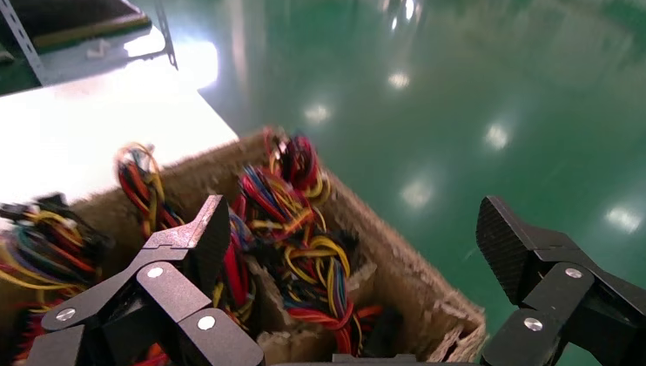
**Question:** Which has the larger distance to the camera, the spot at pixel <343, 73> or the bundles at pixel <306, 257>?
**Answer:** The spot at pixel <343, 73>.

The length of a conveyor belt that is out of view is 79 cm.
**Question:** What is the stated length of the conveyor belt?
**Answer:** The stated length of the conveyor belt is 79 cm.

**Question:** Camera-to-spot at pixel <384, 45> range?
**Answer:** 2.47 m.

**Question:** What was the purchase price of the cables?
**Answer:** The price of the cables cannot be determined from the photo.

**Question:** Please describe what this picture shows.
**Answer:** A black two-fingered gripper is positioned over a worn cardboard box holding bundles of multicoloured cables, with a white surface and a glossy green floor visible beyond it.

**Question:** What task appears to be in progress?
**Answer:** The gripper appears to be reaching for bundles of cables in order to pick them up.

